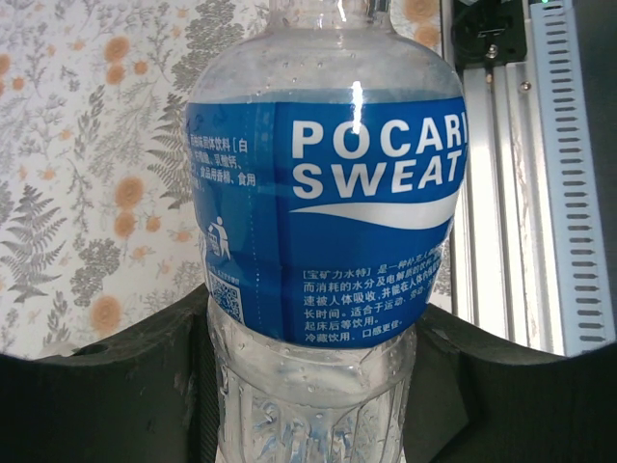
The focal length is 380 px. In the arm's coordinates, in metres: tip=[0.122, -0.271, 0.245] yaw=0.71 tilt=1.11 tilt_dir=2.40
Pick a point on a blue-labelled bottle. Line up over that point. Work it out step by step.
Blue-labelled bottle: at (328, 222)
Spot straight below the gripper: (308, 279)
Gap right in the image ≈ 0.024 m
Gap up in the image ≈ 0.002 m
Image right, in the arm's axes = (cos(yaw), sin(yaw)) = (cos(0.71), sin(0.71)) = (0.758, 0.652)
Image up, in the arm's axes = (-sin(yaw), cos(yaw)) = (-0.652, 0.758)
Move = gap right × image right + gap up × image up = 0.024 × (0.758, 0.652) + 0.002 × (-0.652, 0.758) = (0.017, 0.017) m
New position = tip + move = (0.122, -0.271) + (0.017, 0.017) = (0.139, -0.254) m
Distance to move = √(0.017² + 0.017²) = 0.024 m
Lined up before moving (within 0.02 m)? 0.024 ≥ 0.02, so no
